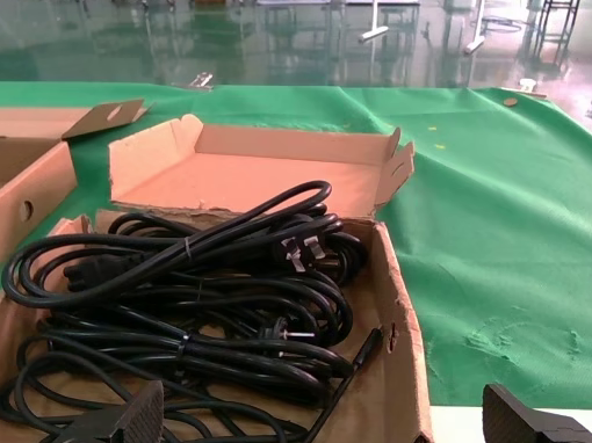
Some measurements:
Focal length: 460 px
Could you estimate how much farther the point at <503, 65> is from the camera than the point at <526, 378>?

about 105.5 inches

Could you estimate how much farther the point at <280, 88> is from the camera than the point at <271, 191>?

about 10.7 inches

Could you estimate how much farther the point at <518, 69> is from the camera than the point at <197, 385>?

about 103.4 inches

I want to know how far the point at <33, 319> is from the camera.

about 12.2 inches

